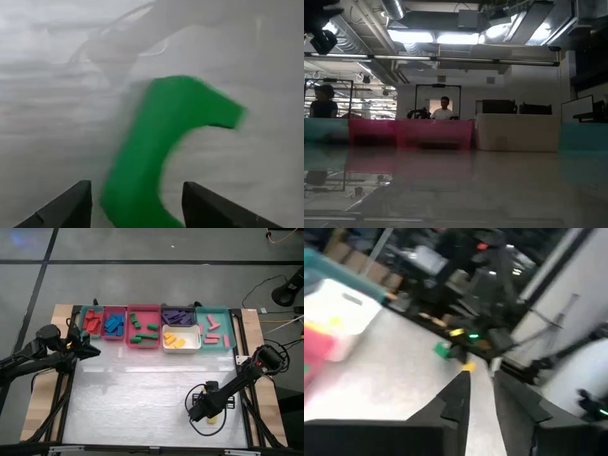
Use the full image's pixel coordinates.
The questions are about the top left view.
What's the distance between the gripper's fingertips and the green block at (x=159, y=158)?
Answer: 1.6 centimeters.
